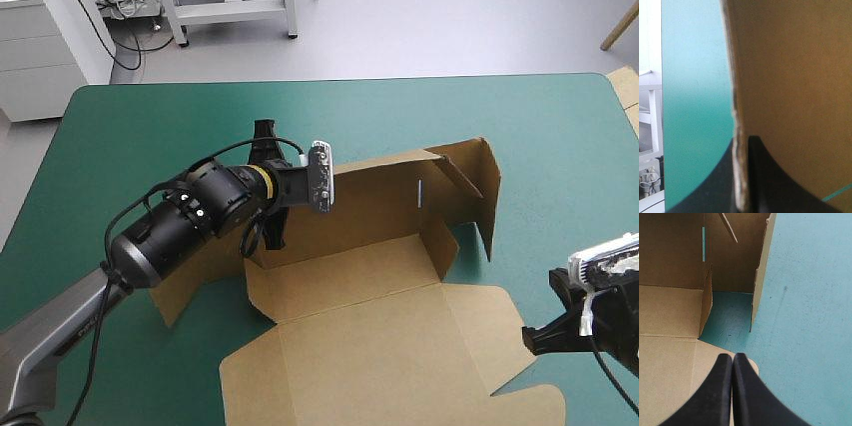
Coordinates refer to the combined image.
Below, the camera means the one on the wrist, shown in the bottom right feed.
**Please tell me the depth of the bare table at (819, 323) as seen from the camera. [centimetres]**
44.4 centimetres

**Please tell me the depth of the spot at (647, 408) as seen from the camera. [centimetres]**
33.0 centimetres

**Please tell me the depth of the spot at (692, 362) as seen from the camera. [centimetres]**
37.0 centimetres

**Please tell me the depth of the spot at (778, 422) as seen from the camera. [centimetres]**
6.9 centimetres

